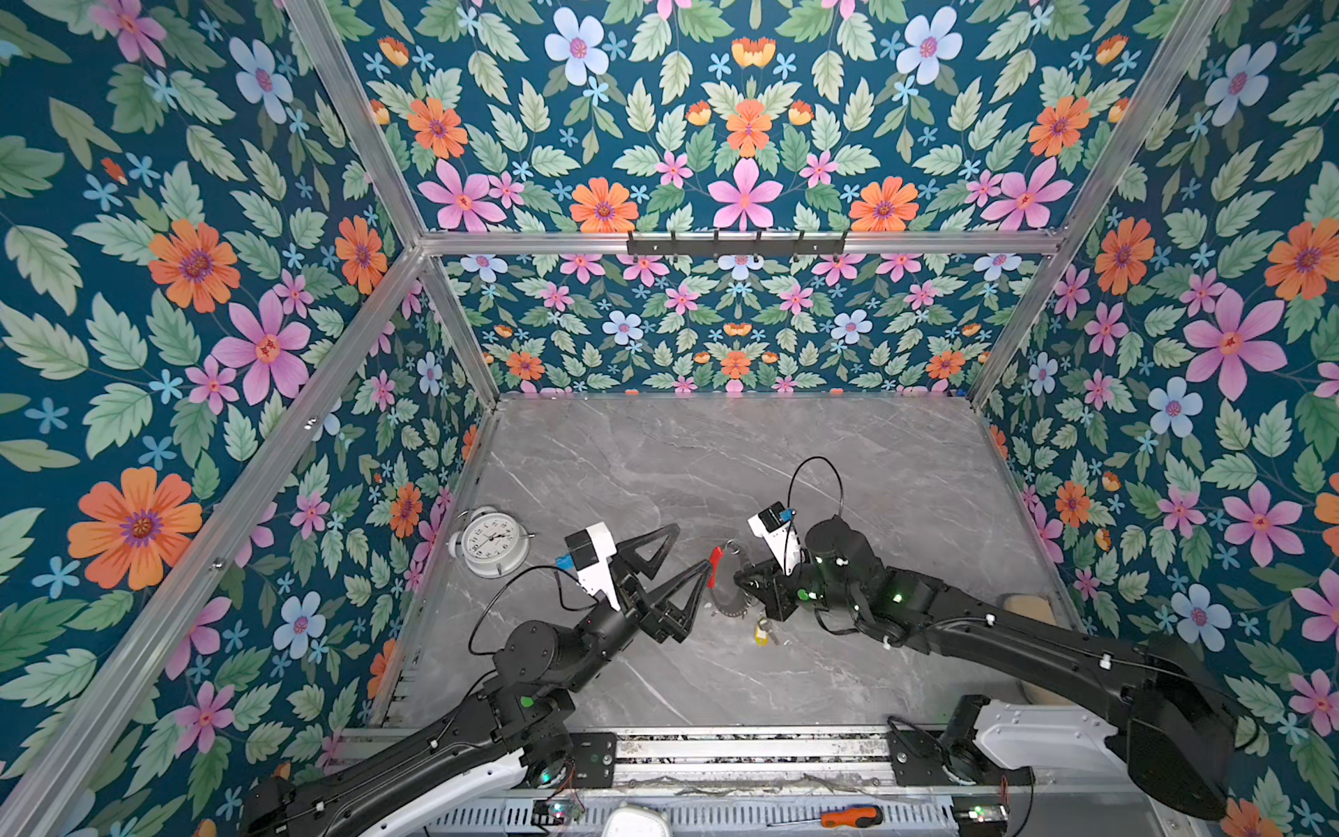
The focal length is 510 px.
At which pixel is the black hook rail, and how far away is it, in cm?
(674, 247), 94.0 cm
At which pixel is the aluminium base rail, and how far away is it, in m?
(826, 757), 0.767 m
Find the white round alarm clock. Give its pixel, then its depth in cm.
(492, 542), 94.5 cm
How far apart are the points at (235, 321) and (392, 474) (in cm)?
36.5
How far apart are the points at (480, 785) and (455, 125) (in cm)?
93.1
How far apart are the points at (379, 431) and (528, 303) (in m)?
0.38
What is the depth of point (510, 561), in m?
0.93
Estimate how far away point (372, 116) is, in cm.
79.4
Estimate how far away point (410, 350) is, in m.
0.97
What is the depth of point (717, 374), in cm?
121.8
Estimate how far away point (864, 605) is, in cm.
60.2
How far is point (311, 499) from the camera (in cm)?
73.3
